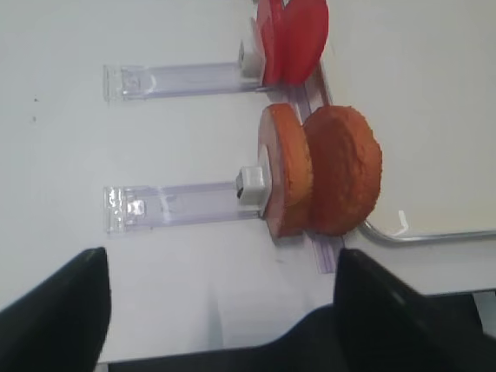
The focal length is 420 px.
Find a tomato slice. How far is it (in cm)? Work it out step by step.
Position in the image: (306, 13)
Edges: (285, 38), (326, 38)
Size in the image = 326 - 285 = 41 px
True size ≈ 3.4 cm
Distance = focal length · true size / size in the image = 420 · 3.4 / 41 = 34.8 cm
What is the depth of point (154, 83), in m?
0.402
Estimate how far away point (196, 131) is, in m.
0.381
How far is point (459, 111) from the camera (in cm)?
40.2
